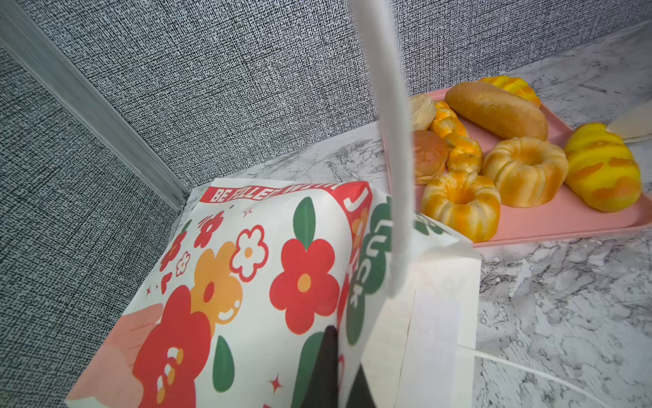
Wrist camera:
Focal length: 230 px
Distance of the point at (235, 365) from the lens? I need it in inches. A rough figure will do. 5 inches.
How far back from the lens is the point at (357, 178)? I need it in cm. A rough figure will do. 41 centimeters.
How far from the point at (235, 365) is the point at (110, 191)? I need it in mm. 503 millimeters.
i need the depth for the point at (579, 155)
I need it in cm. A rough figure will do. 27 centimeters.
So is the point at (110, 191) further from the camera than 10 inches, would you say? Yes.
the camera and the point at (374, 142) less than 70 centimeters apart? Yes.
